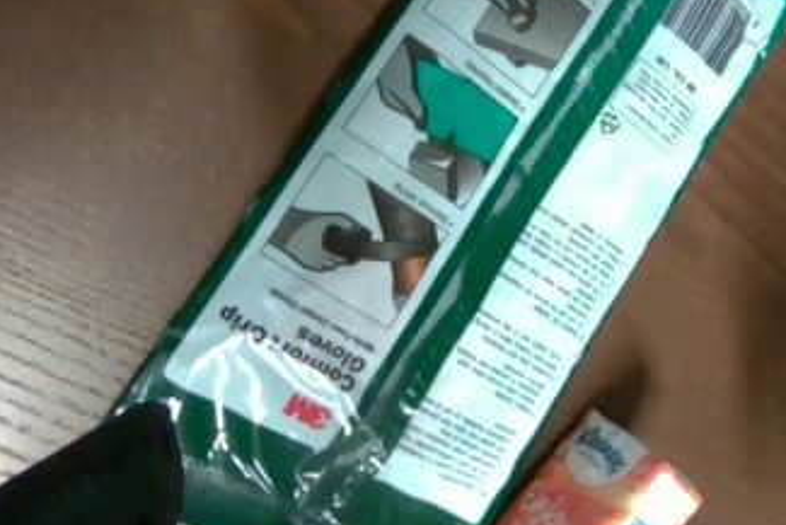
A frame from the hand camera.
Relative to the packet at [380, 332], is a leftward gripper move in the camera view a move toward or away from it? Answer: toward
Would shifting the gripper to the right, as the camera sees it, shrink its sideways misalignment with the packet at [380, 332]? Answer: no
